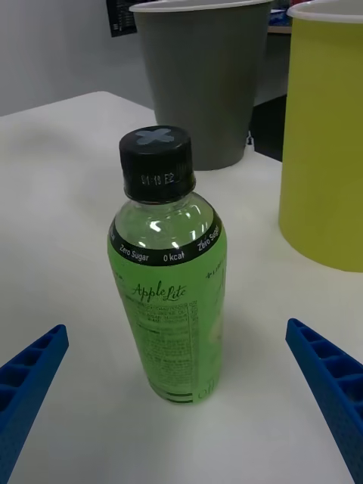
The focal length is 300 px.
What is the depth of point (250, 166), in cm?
51.8
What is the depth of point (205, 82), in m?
0.410
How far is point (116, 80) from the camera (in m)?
1.810
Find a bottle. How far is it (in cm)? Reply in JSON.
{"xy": [166, 258], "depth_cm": 13.0}
